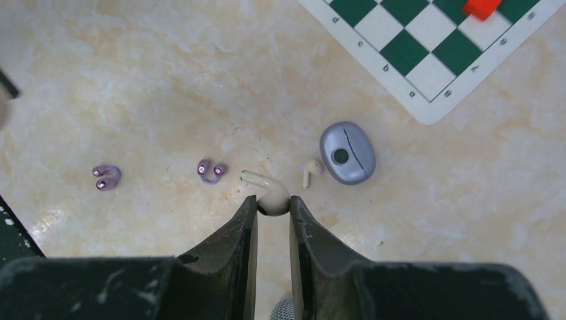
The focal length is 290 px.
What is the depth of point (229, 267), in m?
0.06
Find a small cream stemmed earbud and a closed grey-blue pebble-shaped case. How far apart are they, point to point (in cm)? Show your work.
Small cream stemmed earbud: pixel (269, 193), depth ≈ 14.6 cm
Closed grey-blue pebble-shaped case: pixel (347, 153), depth ≈ 27.4 cm
Difference across the image ≈ 7.2 cm
Depth difference = 27.4 - 14.6 = 12.8 cm
Straight-line distance = √(difference across the image² + depth difference²) = √(7.2² + 12.8²) = 14.7 cm
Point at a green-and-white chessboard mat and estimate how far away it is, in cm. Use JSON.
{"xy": [427, 61], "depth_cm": 29.4}
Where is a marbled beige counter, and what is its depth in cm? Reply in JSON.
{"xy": [167, 80], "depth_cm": 32.0}
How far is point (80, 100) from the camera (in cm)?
33.0
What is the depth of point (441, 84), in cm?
29.3
